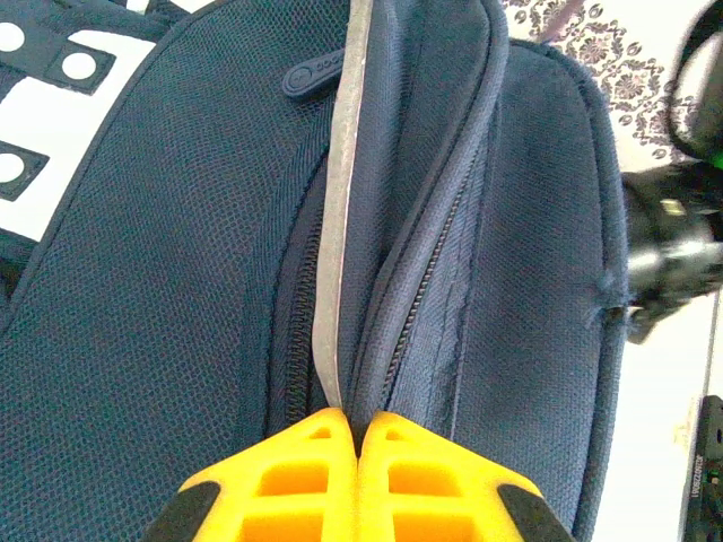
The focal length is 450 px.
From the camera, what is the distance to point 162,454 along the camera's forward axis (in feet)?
0.423

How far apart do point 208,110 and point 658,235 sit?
0.177 metres

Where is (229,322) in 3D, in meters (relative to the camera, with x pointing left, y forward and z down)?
(0.038, 0.135, 0.015)

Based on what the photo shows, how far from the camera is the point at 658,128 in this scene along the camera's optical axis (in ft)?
1.703

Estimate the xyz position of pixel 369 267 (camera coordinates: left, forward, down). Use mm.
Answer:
(-4, 103, -2)

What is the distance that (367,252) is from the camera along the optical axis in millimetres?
104

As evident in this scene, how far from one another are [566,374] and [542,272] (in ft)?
0.093

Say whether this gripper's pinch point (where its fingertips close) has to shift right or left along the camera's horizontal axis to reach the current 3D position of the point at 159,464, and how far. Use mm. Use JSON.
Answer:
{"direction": "left", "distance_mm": 57}

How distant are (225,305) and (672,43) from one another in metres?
0.557

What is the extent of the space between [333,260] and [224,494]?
53mm

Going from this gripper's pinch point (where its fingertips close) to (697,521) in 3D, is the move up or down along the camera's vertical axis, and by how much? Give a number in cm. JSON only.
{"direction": "down", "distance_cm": 18.5}

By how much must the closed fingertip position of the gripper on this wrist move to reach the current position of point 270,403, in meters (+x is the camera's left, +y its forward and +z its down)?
(0.023, 0.023, 0.000)

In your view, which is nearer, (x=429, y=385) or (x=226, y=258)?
(x=429, y=385)

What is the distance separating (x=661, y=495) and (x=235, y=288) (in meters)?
0.440

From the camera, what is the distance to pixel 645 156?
545mm

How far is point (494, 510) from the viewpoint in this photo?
0.190ft

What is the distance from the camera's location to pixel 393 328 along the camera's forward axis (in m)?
0.093

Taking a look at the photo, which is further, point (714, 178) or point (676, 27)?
point (676, 27)

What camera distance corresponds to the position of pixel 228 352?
13.3 cm

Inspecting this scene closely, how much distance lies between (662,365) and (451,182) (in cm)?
48.1

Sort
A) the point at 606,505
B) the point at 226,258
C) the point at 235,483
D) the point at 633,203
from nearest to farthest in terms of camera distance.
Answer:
the point at 235,483 → the point at 226,258 → the point at 633,203 → the point at 606,505

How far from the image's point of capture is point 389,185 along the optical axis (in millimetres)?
112

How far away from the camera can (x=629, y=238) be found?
0.171 metres

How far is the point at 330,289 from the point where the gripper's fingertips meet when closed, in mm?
32

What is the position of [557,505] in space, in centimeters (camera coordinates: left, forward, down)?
(-4.8, 10.5, 5.5)

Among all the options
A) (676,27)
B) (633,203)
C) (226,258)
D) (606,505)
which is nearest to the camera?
(226,258)

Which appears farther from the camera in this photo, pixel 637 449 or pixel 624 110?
pixel 624 110
